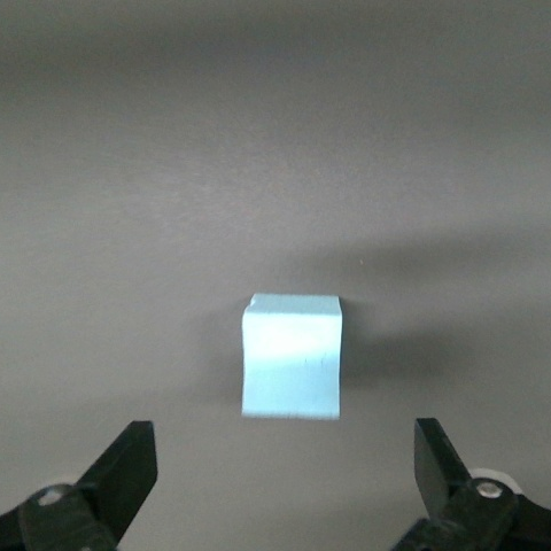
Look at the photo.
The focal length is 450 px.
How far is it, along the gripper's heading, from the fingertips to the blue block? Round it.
9 cm
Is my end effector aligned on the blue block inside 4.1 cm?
yes
